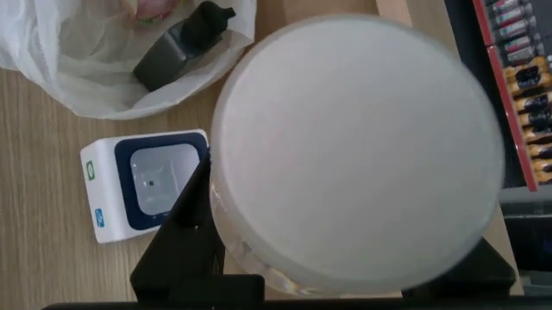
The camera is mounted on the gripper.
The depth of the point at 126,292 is 0.274 m.
